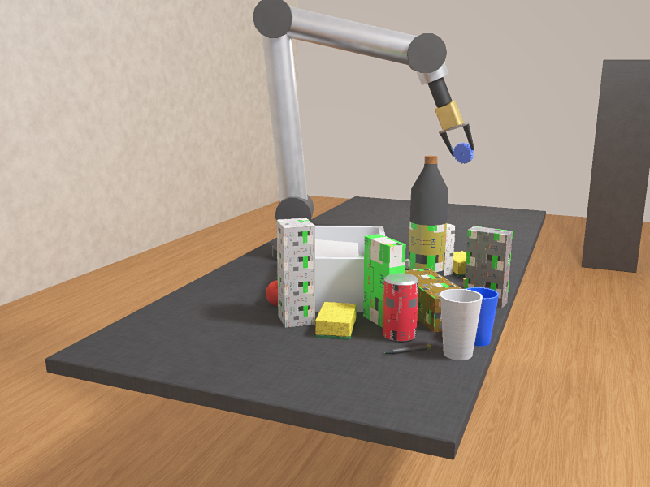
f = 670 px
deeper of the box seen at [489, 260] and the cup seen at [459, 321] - the box
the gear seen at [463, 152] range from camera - 1.8 m
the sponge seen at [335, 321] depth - 1.3 m
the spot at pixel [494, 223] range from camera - 2.3 m
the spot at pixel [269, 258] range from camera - 1.8 m
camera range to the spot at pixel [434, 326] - 1.3 m
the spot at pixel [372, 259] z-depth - 1.4 m
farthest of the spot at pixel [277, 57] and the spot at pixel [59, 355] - the spot at pixel [277, 57]
